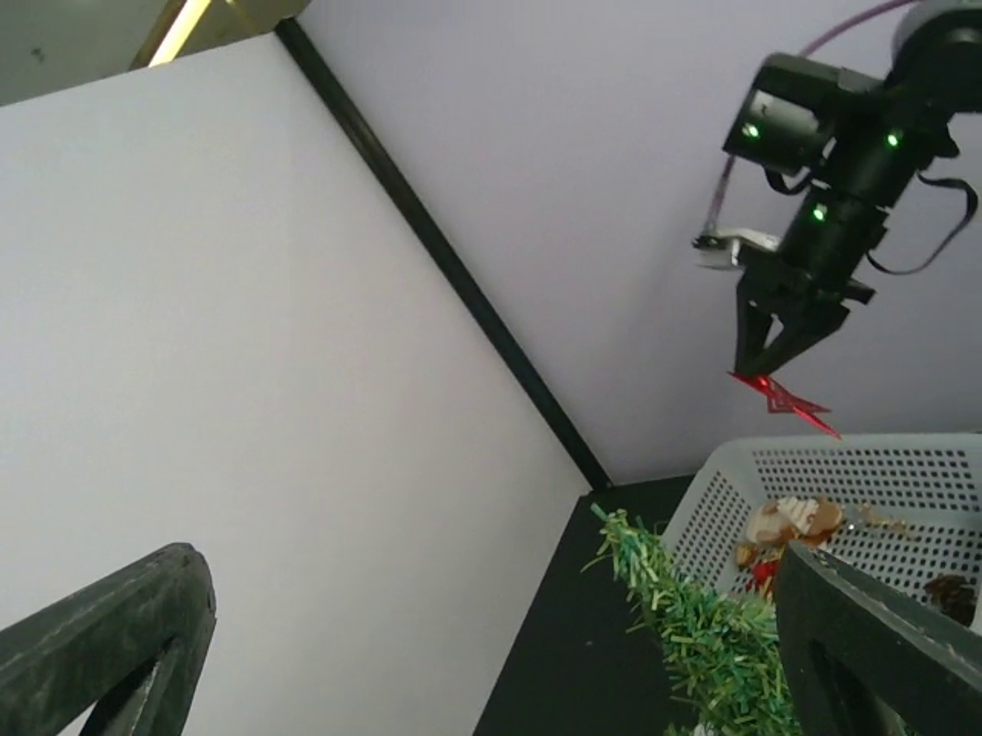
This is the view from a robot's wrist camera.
What side-to-side motion aligns the claw with the red star @ (783, 402)?
(A) 22.2 centimetres left (B) 22.2 centimetres right
=> (B) 22.2 centimetres right
The red star @ (783, 402): how far in front of the fingers, along the direction the hand points?
(A) 67.5 centimetres (B) 132.1 centimetres (C) 34.5 centimetres (D) 17.6 centimetres
=> (C) 34.5 centimetres
